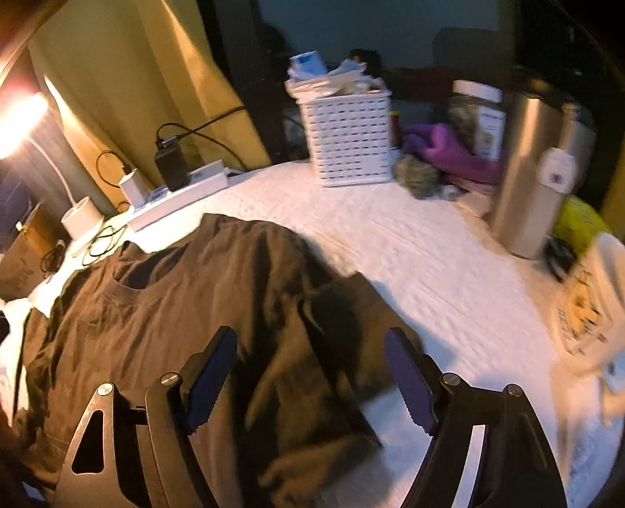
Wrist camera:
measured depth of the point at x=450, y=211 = 22.8 centimetres
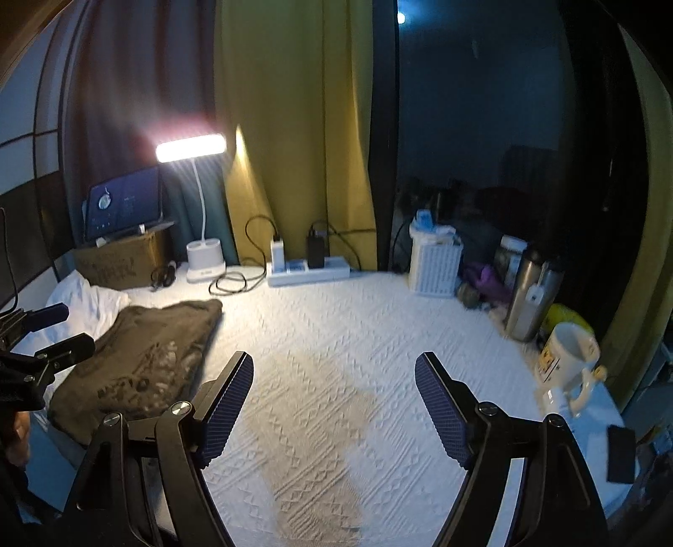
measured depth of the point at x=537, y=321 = 34.6 centimetres
